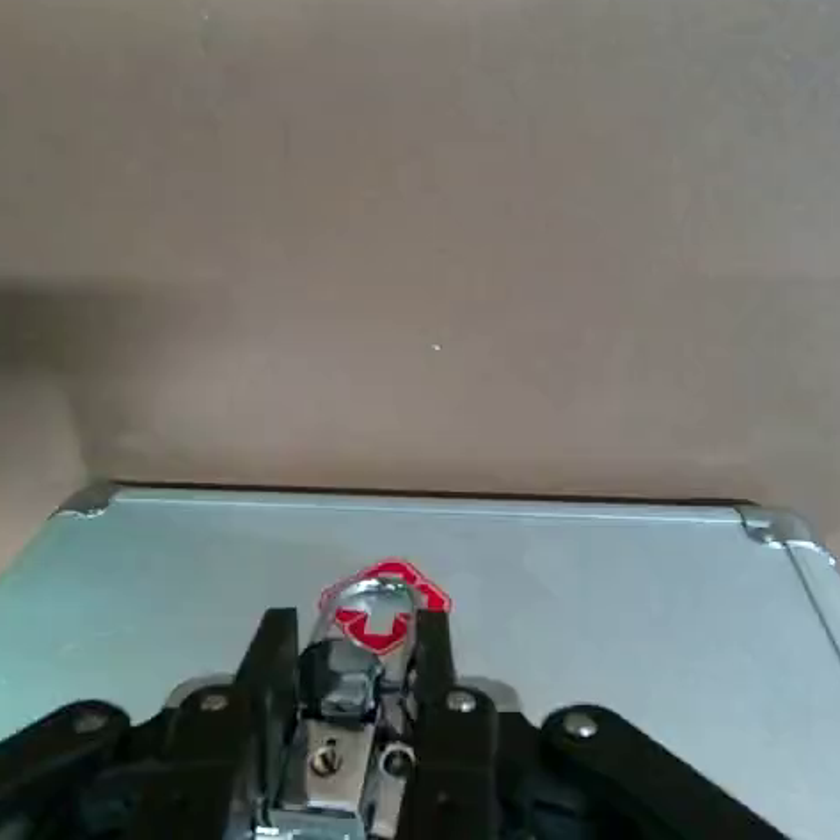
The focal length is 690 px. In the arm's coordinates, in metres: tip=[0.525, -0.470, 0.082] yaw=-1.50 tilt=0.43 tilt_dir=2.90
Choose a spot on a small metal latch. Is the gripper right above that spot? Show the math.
Small metal latch: pixel (352, 663)
Going straight down, the gripper lands at: (366, 619)
Error right in the image ≈ 0.002 m
Error up in the image ≈ 0.010 m (measured in the arm's xy plane; from this camera angle, the point appears below the landing spot)
Image right, in the arm's axes = (cos(yaw), sin(yaw)) = (cos(-1.50), sin(-1.50)) = (0.071, -0.997)
Image up, in the arm's axes = (-sin(yaw), cos(yaw)) = (0.997, 0.071)
Move = error right · image right + error up · image up = 0.002 · (0.071, -0.997) + 0.010 · (0.997, 0.071) = (0.010, -0.001) m
New position = tip + move = (0.525, -0.470) + (0.010, -0.001) = (0.535, -0.471) m
Distance to move = √(0.010² + (-0.001)²) = 0.010 m
Lined up (within 0.02 m)? 0.010 < 0.02, so yes
